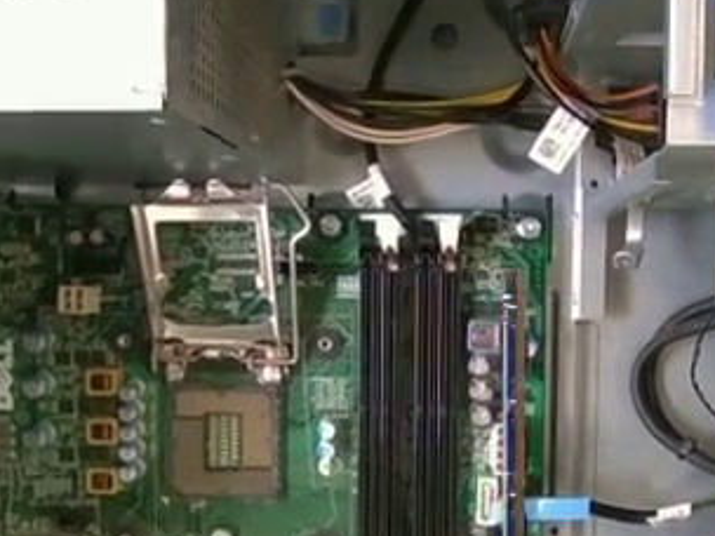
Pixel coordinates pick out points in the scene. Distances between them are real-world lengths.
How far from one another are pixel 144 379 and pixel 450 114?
149mm

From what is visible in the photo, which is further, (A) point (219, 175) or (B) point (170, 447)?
(B) point (170, 447)

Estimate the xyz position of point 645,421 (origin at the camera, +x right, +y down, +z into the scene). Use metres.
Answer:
(0.107, 0.057, 0.335)

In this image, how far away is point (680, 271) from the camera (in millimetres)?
340

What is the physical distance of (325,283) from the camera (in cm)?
34.3

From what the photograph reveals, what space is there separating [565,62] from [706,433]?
149mm

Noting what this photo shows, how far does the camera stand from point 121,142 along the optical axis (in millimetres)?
254

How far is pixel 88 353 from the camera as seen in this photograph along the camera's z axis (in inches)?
13.90

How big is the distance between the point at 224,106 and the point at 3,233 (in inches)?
5.79

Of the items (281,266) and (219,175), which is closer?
(219,175)

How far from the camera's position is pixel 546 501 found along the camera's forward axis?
0.316m

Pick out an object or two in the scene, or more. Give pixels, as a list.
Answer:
- ram (513,440)

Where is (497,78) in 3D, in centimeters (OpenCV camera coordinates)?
(5.2, -7.0, 34.6)

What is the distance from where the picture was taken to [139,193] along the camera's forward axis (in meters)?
0.360

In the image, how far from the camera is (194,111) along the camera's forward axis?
225 mm

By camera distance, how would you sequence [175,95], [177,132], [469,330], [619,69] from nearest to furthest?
[175,95]
[177,132]
[619,69]
[469,330]

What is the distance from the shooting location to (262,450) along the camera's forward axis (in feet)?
1.123

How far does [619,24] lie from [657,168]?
0.076m
